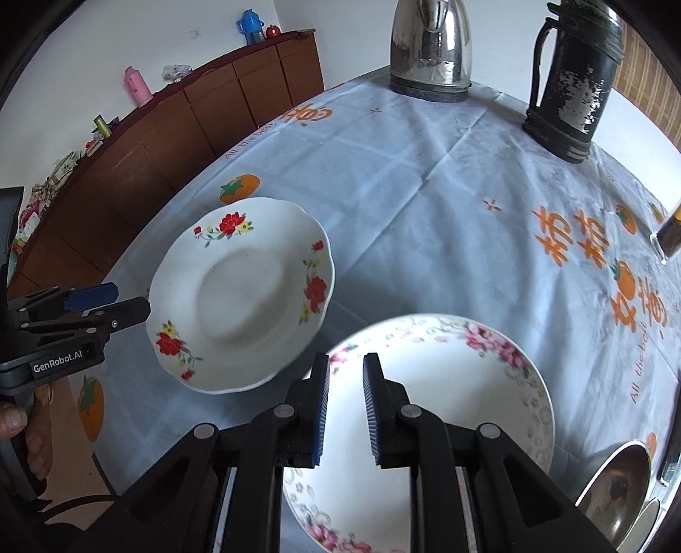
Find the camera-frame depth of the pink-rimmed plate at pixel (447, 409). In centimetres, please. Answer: Approximately 15.7 centimetres.
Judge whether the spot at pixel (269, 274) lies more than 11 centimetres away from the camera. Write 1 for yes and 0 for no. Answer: 1
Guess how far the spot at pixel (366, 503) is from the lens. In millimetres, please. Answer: Approximately 134 millimetres.
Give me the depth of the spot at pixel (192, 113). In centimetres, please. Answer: Approximately 119.9 centimetres.
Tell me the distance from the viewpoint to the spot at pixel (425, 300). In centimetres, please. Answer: Approximately 19.9 centimetres.
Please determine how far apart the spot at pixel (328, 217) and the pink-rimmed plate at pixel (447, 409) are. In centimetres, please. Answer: Approximately 19.7 centimetres.
